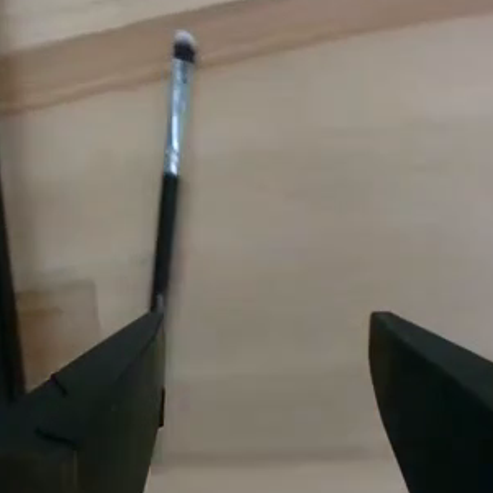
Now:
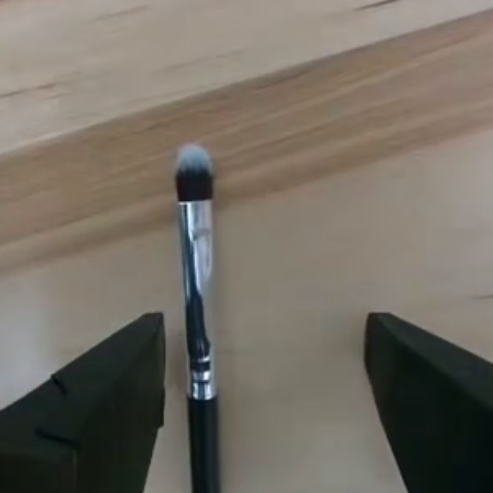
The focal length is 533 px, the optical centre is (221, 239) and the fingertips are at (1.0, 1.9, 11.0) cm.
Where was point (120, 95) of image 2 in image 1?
[153, 6]
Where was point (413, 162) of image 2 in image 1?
[304, 54]
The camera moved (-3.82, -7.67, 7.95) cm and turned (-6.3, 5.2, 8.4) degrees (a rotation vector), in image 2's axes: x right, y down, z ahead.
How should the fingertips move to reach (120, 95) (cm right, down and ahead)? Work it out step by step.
In image 1: (153, 6)
Lens distortion: small
Corrected for the turn = (153, 6) rotated by (6.3, -5.2, -8.4) degrees = (57, -56)
Shift in y = -56 − 95 = -151 px
Pixels from centre = -56 − 239 = -295 px
Depth = (focal length × move down − pixels from centre × move ahead) ÷ shift = (533 × (-7.67) − (-295) × 7.95) ÷ (-151) = (-4088.11 − (-2345.25)) ÷ (-151) = -1742.86 ÷ (-151) = 11.5 cm
Right of the camera = (x − centre x) × depth ÷ focal length = (120 − 221) × 11.5 ÷ 533 = -2.2 cm
Down from the camera = (y − centre y) × depth ÷ focal length = (95 − 239) × 11.5 ÷ 533 = -3.1 cm
Offset = (right, down, depth) − fingertips = (-2.2, -3.1, 11.5) − (1.0, 1.9, 11.0) = (-3.2, -5.0, 0.5) cm
Would the fingertips close on that exact spot? no
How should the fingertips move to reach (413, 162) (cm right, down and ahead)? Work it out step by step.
In image 1: (304, 54)
Lens distortion: small
Corrected for the turn = (304, 54) rotated by (6.3, -5.2, -8.4) degrees = (225, -20)
Shift in x = 225 − 413 = -188 px
Pixels from centre = 225 − 221 = 4 px
Depth = (focal length × move right − pixels from centre × move ahead) ÷ shift = (533 × (-3.82) − 4 × 7.95) ÷ (-188) = (-2036.06 − 31.8) ÷ (-188) = -2067.86 ÷ (-188) = 11.0 cm
Right of the camera = (x − centre x) × depth ÷ focal length = (413 − 221) × 11.0 ÷ 533 = 4.0 cm
Down from the camera = (y − centre y) × depth ÷ focal length = (162 − 239) × 11.0 ÷ 533 = -1.6 cm
Offset = (right, down, depth) − fingertips = (4.0, -1.6, 11.0) − (1.0, 1.9, 11.0) = (3.0, -3.5, 0.0) cm
Would the fingertips close on that exact spot? no
